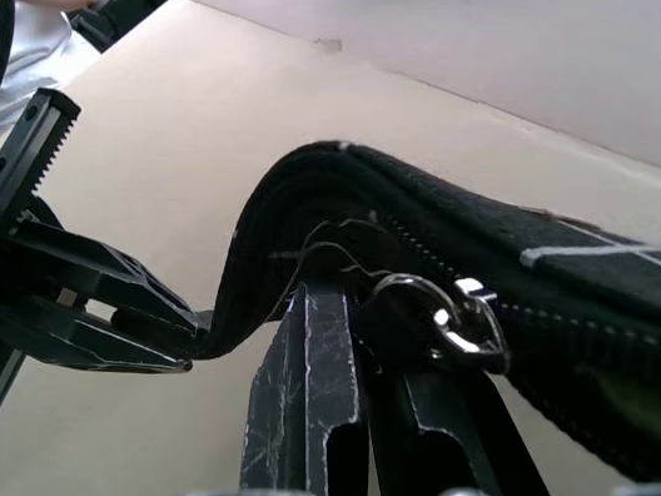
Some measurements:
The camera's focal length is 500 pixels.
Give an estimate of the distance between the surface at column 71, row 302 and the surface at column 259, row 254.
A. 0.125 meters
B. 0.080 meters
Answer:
B. 0.080 meters
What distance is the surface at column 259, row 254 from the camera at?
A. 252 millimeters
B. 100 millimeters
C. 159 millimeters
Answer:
B. 100 millimeters
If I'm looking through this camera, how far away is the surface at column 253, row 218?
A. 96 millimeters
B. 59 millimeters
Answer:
A. 96 millimeters
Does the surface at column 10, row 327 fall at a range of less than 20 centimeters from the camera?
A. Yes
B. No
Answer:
A. Yes
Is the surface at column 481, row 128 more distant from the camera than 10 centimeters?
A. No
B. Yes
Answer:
B. Yes
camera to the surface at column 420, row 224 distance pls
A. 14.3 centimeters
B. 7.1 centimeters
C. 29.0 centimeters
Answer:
B. 7.1 centimeters
